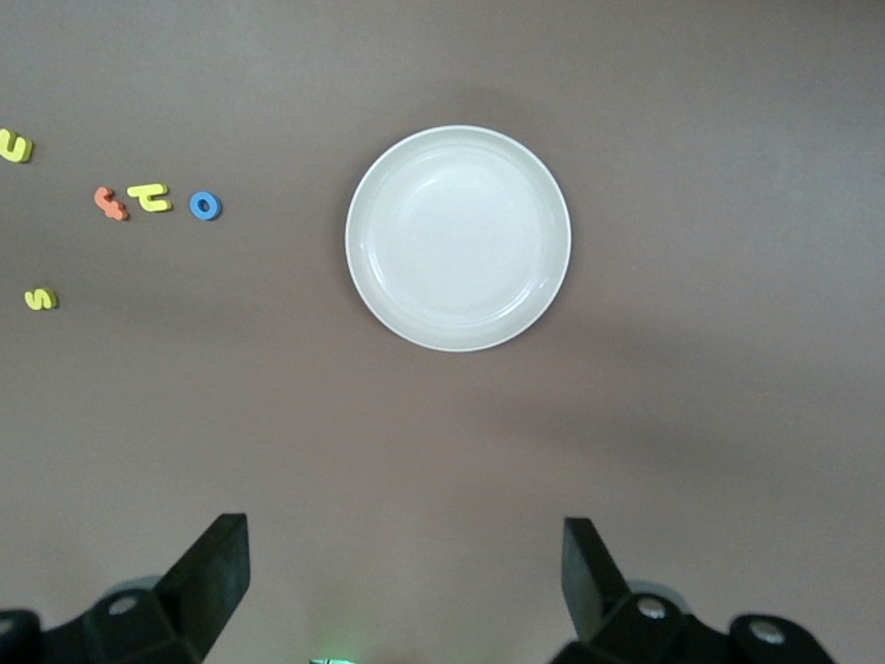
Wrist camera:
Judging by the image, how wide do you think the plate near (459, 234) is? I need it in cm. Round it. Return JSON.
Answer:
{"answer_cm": 20}
